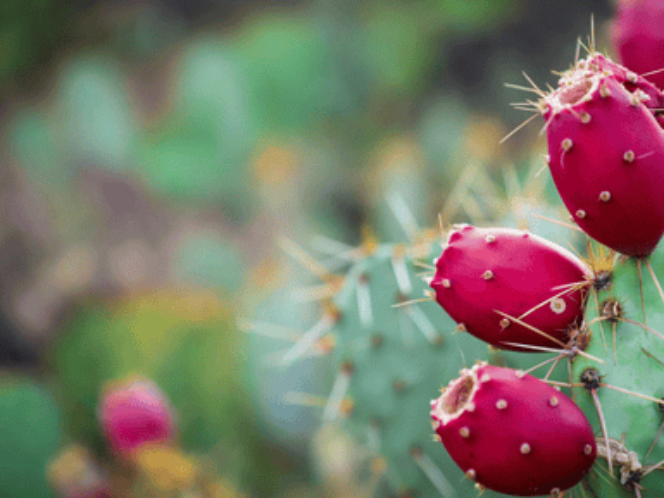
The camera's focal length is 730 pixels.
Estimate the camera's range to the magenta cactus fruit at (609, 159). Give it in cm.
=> 22.8 centimetres
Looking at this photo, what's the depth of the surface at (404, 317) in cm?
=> 46.1 centimetres
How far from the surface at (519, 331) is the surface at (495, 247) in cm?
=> 3.3 centimetres
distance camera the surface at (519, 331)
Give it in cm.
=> 26.7 centimetres
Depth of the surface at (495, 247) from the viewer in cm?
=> 26.4 centimetres
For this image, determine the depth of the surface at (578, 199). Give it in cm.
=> 23.7 centimetres
